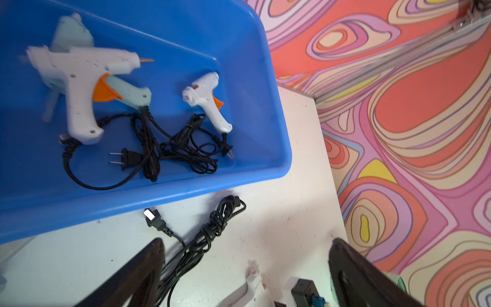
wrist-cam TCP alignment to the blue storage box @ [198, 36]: left: 4 inches / up: 5 inches
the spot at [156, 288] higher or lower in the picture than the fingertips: lower
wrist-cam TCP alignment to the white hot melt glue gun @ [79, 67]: left: 8 inches / up: 3 inches
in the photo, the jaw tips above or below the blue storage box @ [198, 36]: below
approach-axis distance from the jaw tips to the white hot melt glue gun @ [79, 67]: 6 inches
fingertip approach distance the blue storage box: 13 inches
